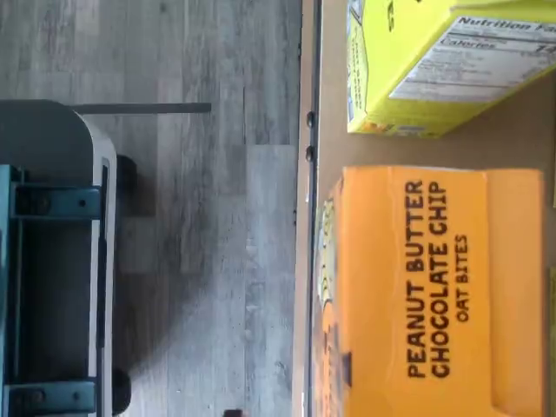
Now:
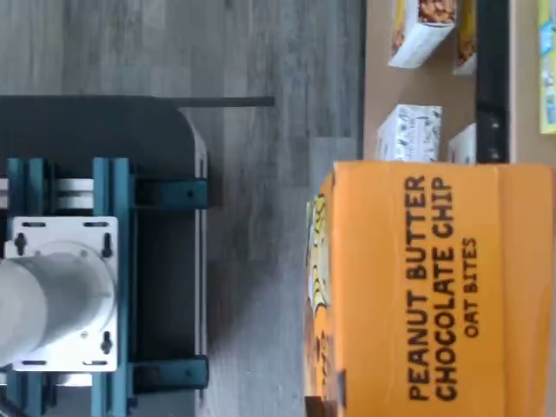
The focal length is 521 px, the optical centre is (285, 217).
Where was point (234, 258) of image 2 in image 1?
[166, 270]
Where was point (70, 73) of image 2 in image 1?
[0, 78]
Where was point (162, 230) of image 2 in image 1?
[55, 242]
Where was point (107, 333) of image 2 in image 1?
out of view
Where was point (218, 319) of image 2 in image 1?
[148, 334]
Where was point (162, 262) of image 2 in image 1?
[54, 276]
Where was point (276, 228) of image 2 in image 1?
[211, 239]
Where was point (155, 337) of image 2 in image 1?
[45, 356]
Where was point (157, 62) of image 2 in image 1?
[89, 67]
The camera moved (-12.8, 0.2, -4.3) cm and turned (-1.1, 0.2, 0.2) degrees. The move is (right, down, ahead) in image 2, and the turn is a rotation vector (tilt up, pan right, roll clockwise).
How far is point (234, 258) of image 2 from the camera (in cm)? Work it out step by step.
In image 1: (166, 270)
Lens distortion: small
Without the rotation = (166, 270) rotated by (1.1, -0.2, -0.2) degrees = (164, 260)
Disparity in x = 164 - 234 = -70 px
Pixels from centre = 164 - 285 = -121 px
Depth = (focal length * move right - pixels from centre * move ahead) / disparity = (521 * (-12.8) - (-121) * (-4.3)) / (-70) = (-6668.8 - 520.3) / (-70) = -7189.1 / (-70) = 102.7 cm
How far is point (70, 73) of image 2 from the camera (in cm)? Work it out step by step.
In image 1: (0, 78)
Lens distortion: small
Without the rotation = (0, 78) rotated by (1.1, -0.2, -0.2) degrees = (-4, 68)
Disparity in x = -4 - 70 = -74 px
Pixels from centre = -4 - 285 = -289 px
Depth = (focal length * move right - pixels from centre * move ahead) / disparity = (521 * (-12.8) - (-289) * (-4.3)) / (-74) = (-6668.8 - 1242.7) / (-74) = -7911.5 / (-74) = 106.9 cm
